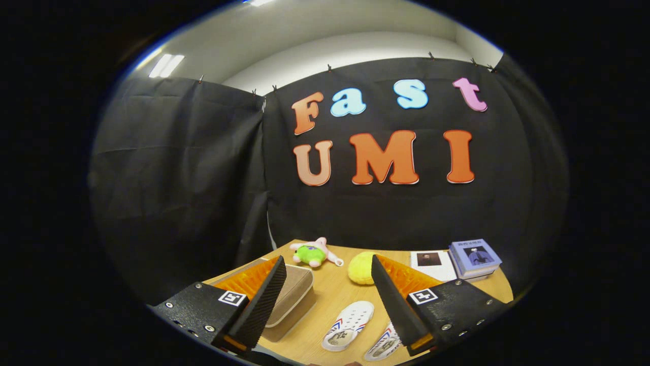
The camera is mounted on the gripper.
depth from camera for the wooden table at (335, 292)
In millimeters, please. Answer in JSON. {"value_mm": 494}
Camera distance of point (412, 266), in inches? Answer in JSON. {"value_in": 21.1}
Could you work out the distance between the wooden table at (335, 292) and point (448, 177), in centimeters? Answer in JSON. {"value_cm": 79.9}
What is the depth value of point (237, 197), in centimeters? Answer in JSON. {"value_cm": 111.7}
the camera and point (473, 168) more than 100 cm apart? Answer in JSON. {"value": false}
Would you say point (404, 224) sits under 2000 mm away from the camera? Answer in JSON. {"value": true}
